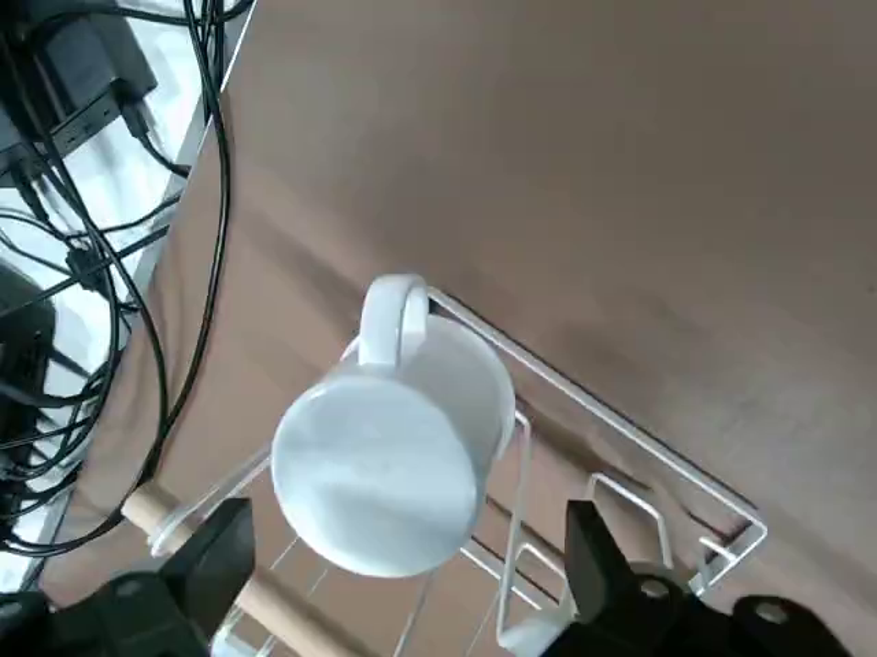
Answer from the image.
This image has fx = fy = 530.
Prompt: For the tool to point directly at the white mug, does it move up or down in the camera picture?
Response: up

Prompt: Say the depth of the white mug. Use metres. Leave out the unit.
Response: 0.15

